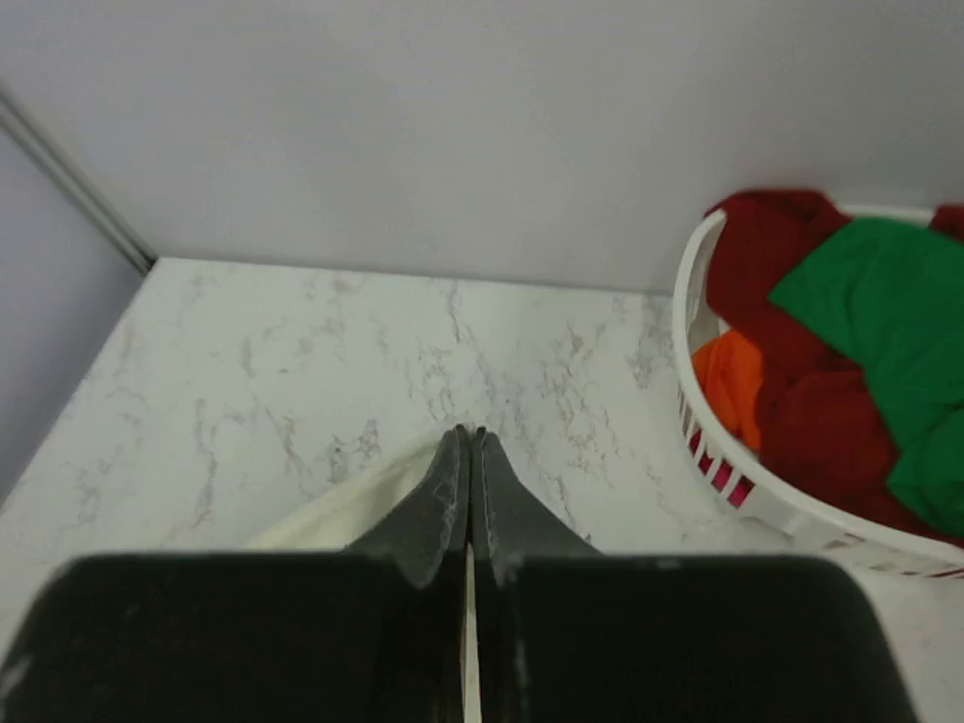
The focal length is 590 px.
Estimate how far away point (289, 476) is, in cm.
66.7
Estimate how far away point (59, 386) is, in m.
0.820
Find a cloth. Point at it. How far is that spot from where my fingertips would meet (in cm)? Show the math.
Where the fingertips would meet: pixel (471, 445), depth ~ 14.9 cm
Cloth: pixel (728, 362), depth ~ 53.8 cm
Forward = object depth - fingertip depth = 53.8 - 14.9 = 38.9 cm
Right of the fingertips ~ 23.0 cm
Down from the fingertips ~ -2.1 cm
Distance = sqrt(forward**2 + right**2 + down**2) = sqrt(38.9**2 + 23.0**2 + (-2.1)**2) = 45.2 cm
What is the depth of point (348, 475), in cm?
65.7
